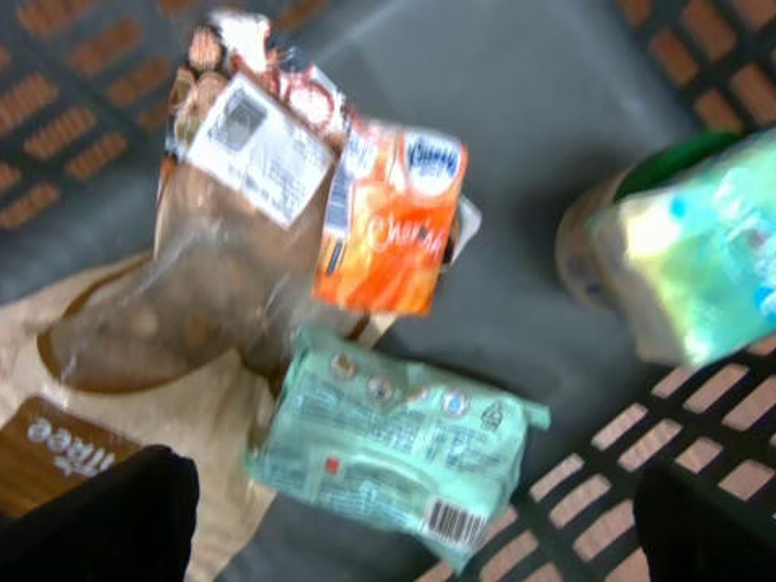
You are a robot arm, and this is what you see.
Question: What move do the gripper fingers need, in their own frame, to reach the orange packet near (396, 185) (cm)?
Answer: 0.5 cm left, 2.1 cm up and 12.7 cm forward

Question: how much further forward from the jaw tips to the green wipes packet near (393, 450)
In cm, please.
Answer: 9.9 cm

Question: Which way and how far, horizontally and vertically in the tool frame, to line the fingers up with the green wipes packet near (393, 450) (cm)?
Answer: 0.7 cm left and 8.5 cm down

